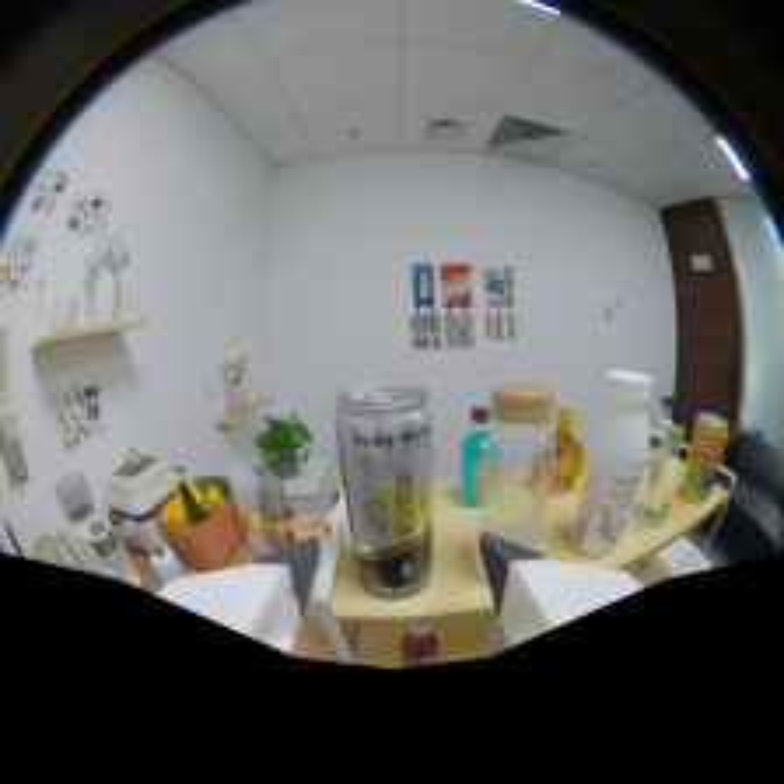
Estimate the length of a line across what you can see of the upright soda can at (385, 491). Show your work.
Actual size ≈ 4.9 cm
Endpoints: (344, 491), (432, 491)
Size in the image = 432 - 344 = 88 px
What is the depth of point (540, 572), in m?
0.08
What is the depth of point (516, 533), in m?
0.17
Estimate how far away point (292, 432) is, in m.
1.36
